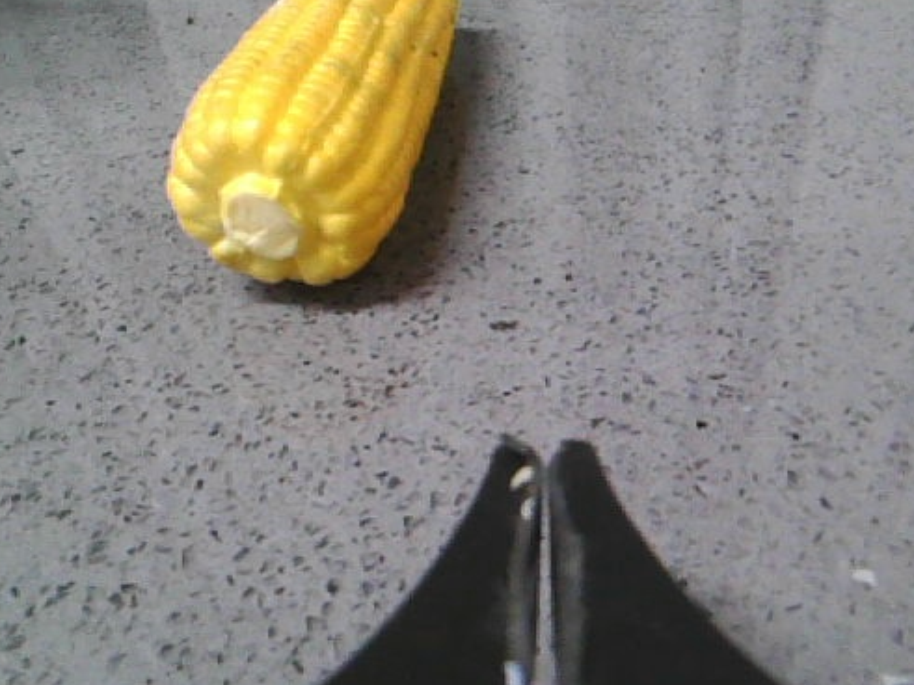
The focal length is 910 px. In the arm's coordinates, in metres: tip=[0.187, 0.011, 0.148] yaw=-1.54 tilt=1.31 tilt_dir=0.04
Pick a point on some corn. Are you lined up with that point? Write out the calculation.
Corn: pixel (298, 146)
Going straight down, the gripper lands at: (561, 680)
Offset right in the image ≈ -0.048 m
Offset up in the image ≈ 0.089 m
Image right, in the arm's axes = (cos(yaw), sin(yaw)) = (cos(-1.54), sin(-1.54)) = (0.031, -1.000)
Image up, in the arm's axes = (-sin(yaw), cos(yaw)) = (1.000, 0.031)
Move = offset right × image right + offset up × image up = -0.048 × (0.031, -1.000) + 0.089 × (1.000, 0.031) = (0.088, 0.051) m
Target = tip + move = (0.187, 0.011) + (0.088, 0.051) = (0.275, 0.062) m
Length of the move = √(0.088² + 0.051²) = 0.102 m
Lined up (within 0.02 m)? 0.102 ≥ 0.02, so no
